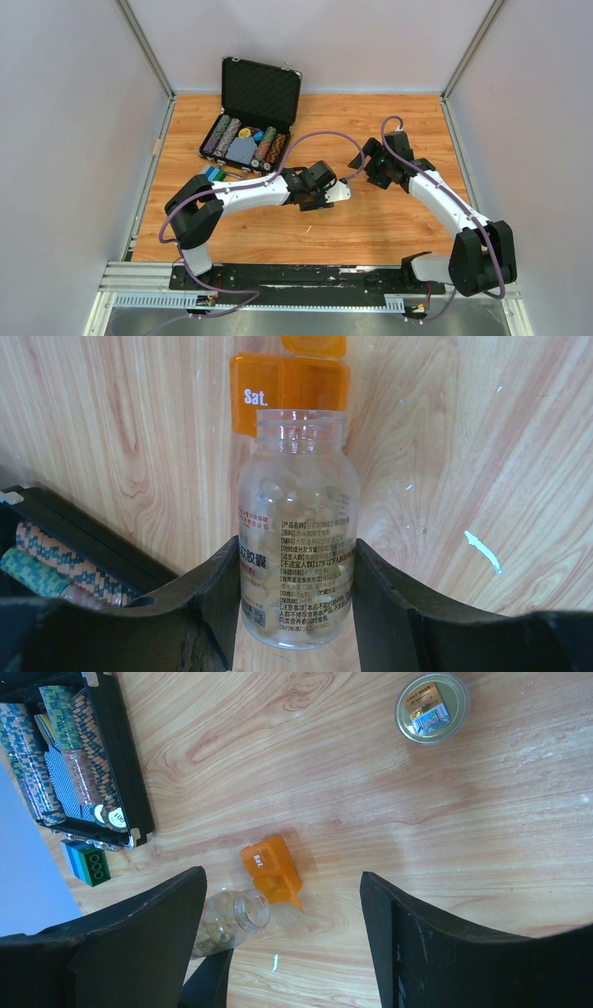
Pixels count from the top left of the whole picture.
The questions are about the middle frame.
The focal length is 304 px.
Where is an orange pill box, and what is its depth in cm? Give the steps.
Position in the image: (290, 389)
Edge pixels: (231, 395), (347, 395)
Apparent size = 347 − 231 = 116 px
True size ≈ 5.8 cm
Distance from the camera = focal length × true size / apparent size = 304 × 5.8 / 116 = 15.2 cm
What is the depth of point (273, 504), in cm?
10.6
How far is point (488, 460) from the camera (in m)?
0.147
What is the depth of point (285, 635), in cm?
11.5
